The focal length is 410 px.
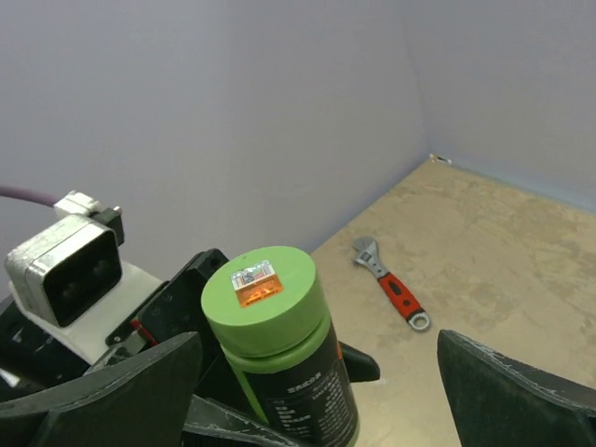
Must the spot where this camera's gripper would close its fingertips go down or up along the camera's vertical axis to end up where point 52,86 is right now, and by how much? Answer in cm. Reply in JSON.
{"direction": "up", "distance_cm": 22.2}

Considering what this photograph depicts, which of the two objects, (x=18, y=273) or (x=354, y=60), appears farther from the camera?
(x=354, y=60)

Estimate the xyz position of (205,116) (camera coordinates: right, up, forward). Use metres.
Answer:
(-0.151, 0.175, 0.676)

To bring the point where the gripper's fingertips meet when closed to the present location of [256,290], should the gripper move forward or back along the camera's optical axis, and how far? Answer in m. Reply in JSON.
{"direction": "forward", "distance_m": 0.019}

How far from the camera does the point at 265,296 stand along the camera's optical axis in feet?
0.527

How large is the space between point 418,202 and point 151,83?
1.826 feet

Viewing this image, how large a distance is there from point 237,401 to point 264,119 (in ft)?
1.864

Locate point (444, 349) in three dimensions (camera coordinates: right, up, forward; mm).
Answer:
(50, -43, 134)

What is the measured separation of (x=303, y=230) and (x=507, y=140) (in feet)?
1.447

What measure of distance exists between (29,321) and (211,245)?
52.6 cm

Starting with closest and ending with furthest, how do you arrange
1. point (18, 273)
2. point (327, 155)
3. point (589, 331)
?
point (18, 273), point (589, 331), point (327, 155)

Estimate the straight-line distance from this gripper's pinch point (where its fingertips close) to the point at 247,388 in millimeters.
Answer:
56

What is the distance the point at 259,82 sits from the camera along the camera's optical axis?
0.699 meters

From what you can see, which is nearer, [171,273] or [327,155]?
[171,273]

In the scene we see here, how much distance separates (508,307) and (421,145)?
1.551 ft

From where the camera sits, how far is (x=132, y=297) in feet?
0.754

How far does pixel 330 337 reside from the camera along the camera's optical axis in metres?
0.175

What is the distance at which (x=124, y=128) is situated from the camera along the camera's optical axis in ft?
2.046

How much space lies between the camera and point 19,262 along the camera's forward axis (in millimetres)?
180

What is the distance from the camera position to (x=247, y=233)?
31.47 inches

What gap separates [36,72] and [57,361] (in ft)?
1.496

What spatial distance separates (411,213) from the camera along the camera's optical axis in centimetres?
83.6

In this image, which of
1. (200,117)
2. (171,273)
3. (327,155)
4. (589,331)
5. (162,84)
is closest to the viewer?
(589,331)

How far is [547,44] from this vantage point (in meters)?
0.575

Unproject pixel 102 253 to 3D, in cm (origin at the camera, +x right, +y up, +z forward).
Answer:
(-9.6, -1.5, 20.5)

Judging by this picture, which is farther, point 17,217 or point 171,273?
point 171,273

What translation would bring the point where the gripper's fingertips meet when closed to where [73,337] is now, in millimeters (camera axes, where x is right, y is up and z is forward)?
(-117, -18, 57)
